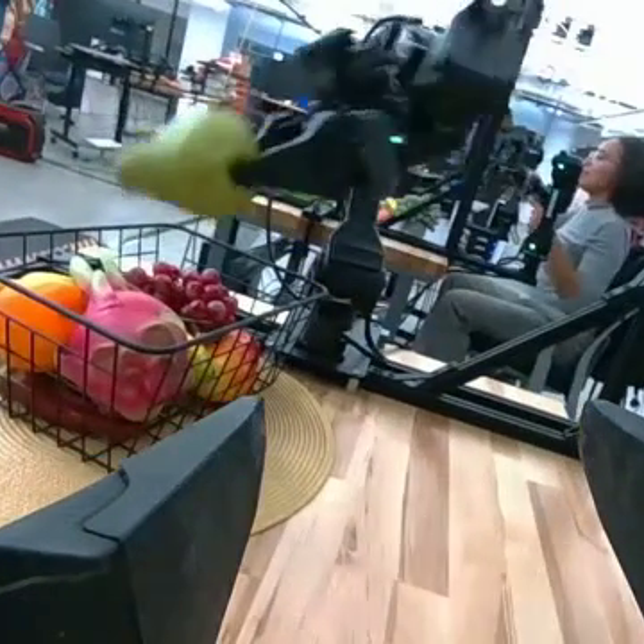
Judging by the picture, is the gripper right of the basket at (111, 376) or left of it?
right
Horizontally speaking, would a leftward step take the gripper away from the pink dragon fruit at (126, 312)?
no
